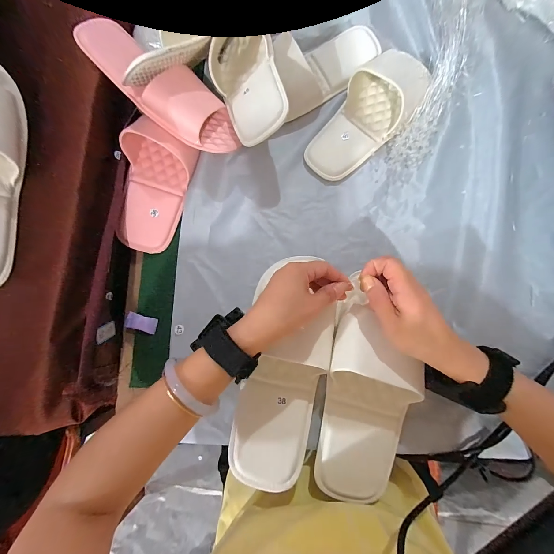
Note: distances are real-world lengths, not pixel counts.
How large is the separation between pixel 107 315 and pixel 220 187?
240mm

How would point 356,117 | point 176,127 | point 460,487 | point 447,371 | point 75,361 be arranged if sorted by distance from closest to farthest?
point 447,371 → point 75,361 → point 176,127 → point 356,117 → point 460,487

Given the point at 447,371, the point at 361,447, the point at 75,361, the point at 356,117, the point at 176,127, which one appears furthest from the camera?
the point at 356,117

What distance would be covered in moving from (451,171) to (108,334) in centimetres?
52.8

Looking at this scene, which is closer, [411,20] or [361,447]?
[361,447]

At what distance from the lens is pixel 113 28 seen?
34.2 cm

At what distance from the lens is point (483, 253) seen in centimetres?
32.6

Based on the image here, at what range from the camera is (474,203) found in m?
0.337

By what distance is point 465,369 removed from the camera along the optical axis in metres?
0.233

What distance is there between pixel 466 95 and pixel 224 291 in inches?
17.76

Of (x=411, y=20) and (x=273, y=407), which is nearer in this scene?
(x=273, y=407)

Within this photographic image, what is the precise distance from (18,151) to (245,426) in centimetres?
40.6

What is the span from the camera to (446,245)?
333 mm

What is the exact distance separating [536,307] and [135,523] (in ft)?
4.468

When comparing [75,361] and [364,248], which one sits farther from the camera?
[364,248]

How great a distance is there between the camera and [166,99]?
1.051 ft

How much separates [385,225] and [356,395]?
227 millimetres

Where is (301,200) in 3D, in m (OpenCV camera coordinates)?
(0.036, -0.114, 0.373)

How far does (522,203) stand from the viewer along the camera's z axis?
341mm

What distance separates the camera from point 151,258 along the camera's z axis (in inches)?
14.85

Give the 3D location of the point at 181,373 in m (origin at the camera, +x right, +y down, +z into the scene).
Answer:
(-0.083, 0.084, 0.218)

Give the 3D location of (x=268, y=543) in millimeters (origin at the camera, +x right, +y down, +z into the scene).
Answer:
(-7, 231, 218)

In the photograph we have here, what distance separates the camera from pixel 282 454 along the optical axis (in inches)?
11.32
